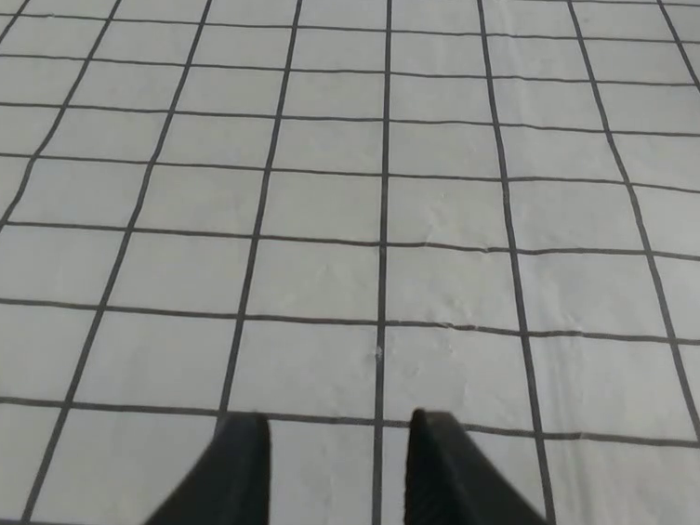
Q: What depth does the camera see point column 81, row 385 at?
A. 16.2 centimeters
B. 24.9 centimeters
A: B
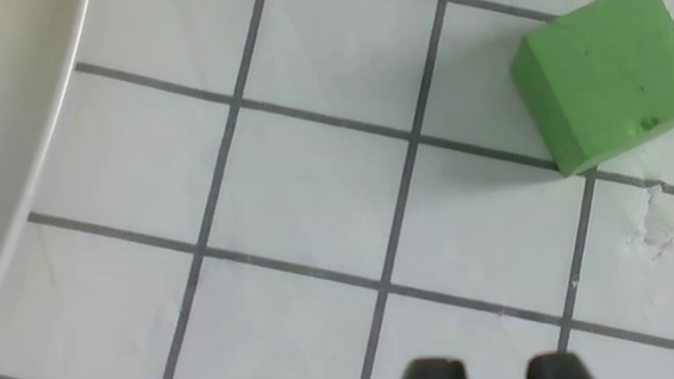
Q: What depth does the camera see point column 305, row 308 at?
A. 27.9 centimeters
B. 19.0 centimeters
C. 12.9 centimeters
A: A
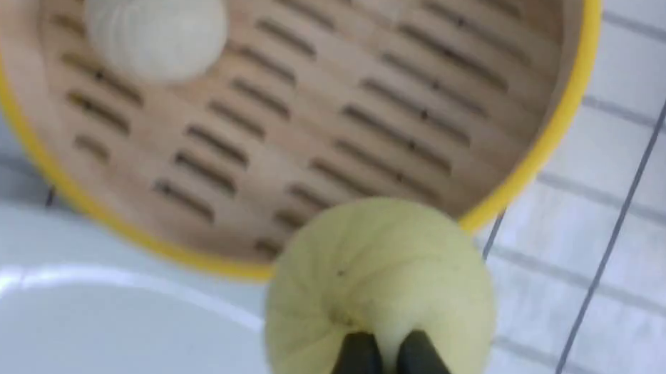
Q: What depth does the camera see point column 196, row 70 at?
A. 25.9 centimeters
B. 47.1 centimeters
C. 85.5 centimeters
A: A
